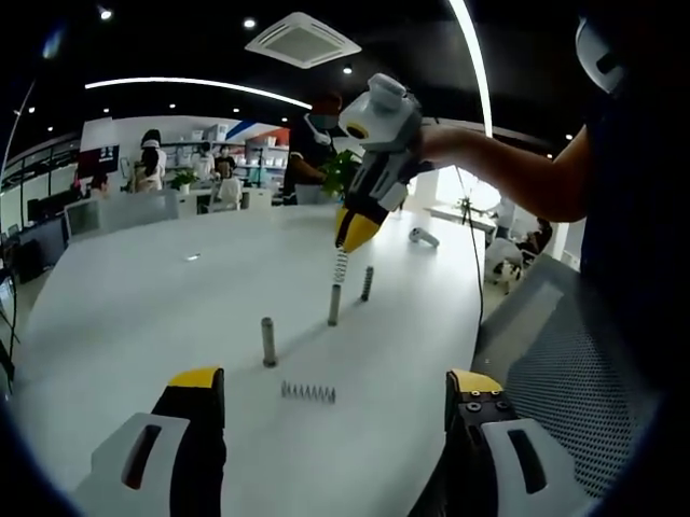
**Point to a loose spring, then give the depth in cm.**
<309, 393>, 19.6 cm

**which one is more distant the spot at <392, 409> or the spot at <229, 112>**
spot at <229, 112>

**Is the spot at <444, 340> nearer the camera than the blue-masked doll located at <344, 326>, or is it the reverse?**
can't see any blue-masked doll

